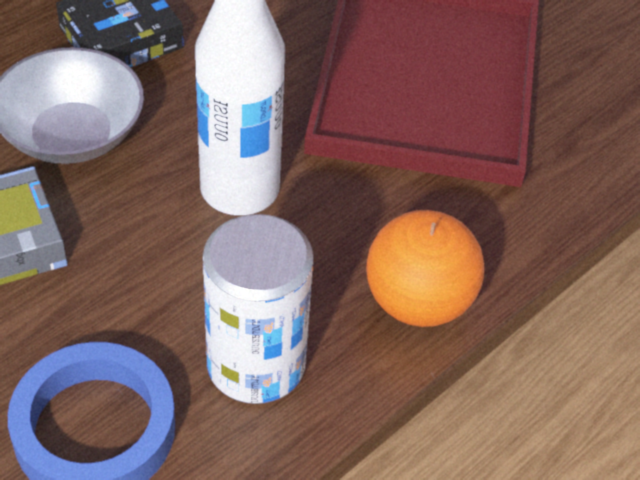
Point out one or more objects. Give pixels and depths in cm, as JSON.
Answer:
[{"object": "box", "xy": [122, 28], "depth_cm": 99.5}]

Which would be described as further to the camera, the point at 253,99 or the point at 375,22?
the point at 375,22

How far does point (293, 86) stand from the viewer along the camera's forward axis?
1.003 m

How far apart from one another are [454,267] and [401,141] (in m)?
0.187

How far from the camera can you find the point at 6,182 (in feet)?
2.896

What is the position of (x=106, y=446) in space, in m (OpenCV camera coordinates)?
(-0.136, 0.132, 0.785)

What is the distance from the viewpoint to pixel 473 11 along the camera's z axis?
3.507 ft

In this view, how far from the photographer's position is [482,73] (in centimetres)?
101.9

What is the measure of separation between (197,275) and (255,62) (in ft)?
0.541

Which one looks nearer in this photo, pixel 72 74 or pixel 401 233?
pixel 401 233

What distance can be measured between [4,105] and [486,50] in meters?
0.399

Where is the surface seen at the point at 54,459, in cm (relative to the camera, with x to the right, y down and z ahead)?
(-16.2, 13.4, 75.0)

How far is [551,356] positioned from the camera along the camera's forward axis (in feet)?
5.320

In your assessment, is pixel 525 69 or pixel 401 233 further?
pixel 525 69

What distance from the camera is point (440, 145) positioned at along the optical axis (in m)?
0.964

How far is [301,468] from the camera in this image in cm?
78.2

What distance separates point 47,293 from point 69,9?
0.888ft

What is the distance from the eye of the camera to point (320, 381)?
0.824 metres
